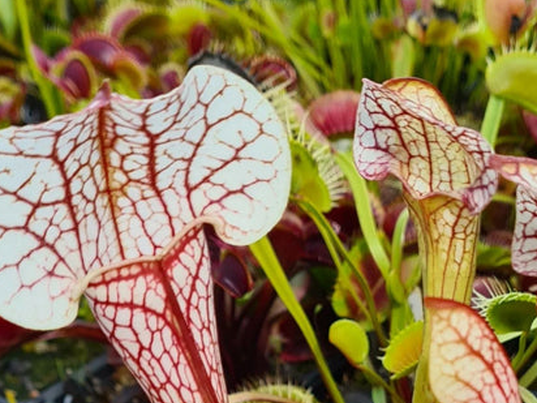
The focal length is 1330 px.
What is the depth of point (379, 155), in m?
0.485
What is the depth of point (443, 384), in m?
0.455
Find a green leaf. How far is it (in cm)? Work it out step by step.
Pixel: (349, 341)
Edges: (336, 321), (364, 361)
Apparent span = √((364 − 336)² + (361 − 321)²) = 49 px
True span ≈ 2.3 cm
Depth = focal length × true span ÷ apparent span = 1330 × 2.3 ÷ 49 = 62.4 cm
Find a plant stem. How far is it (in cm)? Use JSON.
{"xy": [303, 322], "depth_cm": 65.8}
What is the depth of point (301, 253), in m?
0.728
